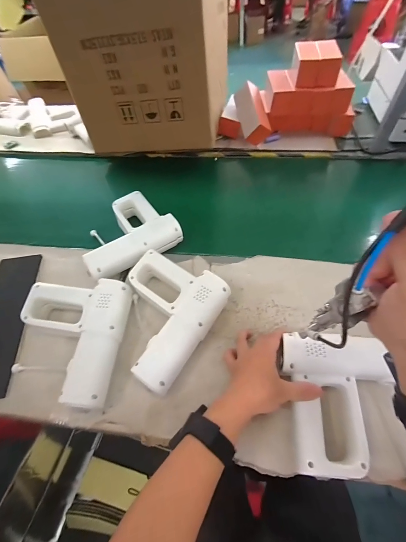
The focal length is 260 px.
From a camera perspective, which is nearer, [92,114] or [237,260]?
[237,260]

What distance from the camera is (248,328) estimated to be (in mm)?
469

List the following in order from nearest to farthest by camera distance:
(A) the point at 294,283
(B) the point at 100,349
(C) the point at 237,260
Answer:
(B) the point at 100,349
(A) the point at 294,283
(C) the point at 237,260

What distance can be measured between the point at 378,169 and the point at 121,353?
886 mm

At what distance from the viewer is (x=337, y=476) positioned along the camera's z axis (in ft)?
1.01

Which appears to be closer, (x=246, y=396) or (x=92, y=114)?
(x=246, y=396)

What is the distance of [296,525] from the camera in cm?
41.4

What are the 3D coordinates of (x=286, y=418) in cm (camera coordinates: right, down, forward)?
(12.5, 22.0, 38.2)

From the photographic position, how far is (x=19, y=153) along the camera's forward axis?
90.7cm

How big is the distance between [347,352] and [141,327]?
342 mm

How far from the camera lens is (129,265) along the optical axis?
0.54m

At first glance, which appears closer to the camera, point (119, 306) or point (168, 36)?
point (119, 306)

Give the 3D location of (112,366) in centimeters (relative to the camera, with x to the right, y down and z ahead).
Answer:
(-15.2, 16.1, 43.1)

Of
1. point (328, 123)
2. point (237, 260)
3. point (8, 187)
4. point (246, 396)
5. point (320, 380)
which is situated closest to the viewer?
point (246, 396)

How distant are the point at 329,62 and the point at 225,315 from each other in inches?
30.28

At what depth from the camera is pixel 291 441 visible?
1.193ft

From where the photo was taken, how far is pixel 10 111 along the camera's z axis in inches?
44.14

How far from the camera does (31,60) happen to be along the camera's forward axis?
5.127 feet

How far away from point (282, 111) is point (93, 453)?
1.39 meters

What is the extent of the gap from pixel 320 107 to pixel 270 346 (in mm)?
764

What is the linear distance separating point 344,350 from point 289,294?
14.1cm

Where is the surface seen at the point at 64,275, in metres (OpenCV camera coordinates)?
(-0.323, 0.011, 0.597)

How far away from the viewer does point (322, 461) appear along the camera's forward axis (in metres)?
0.32
